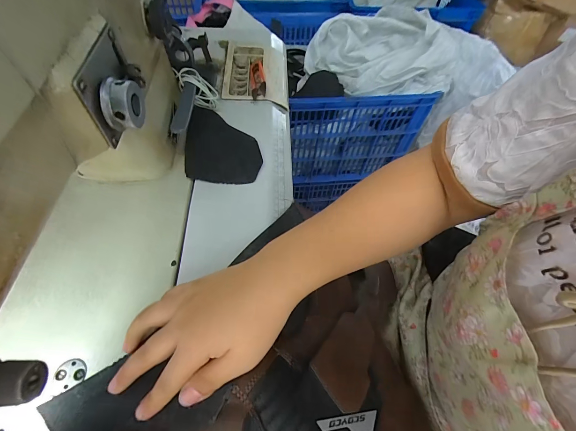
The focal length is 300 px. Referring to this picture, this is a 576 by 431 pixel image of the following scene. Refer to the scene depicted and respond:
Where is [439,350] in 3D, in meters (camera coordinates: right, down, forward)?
(0.154, 0.137, 0.303)

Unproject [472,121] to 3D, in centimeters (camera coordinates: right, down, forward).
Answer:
(15.4, -7.9, 24.9)

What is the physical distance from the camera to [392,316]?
0.423m

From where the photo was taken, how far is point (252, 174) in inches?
14.60

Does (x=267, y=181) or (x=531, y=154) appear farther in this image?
(x=267, y=181)

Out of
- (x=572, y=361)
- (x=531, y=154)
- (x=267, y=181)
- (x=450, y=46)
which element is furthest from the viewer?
(x=450, y=46)

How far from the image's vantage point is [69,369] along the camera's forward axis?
25.4 cm

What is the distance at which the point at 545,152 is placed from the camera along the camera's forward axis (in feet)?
0.675

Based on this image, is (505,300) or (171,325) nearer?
(505,300)

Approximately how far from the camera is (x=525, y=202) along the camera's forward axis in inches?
8.57

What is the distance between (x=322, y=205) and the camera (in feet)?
3.272

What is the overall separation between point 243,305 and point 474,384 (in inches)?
7.92

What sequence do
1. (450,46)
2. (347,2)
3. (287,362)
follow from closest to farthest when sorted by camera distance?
(287,362) < (450,46) < (347,2)

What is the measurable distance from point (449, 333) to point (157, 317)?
246 mm

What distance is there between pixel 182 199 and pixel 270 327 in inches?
7.68

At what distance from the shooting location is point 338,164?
34.72 inches

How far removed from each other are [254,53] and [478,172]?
1.364 feet

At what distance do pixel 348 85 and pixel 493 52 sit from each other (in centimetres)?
37.3

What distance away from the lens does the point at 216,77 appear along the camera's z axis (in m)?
0.463

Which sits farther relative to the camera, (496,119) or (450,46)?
(450,46)

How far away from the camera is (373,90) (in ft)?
2.287

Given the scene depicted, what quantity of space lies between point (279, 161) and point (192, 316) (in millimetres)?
238

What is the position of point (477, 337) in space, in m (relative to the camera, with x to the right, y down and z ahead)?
(0.137, 0.088, 0.215)
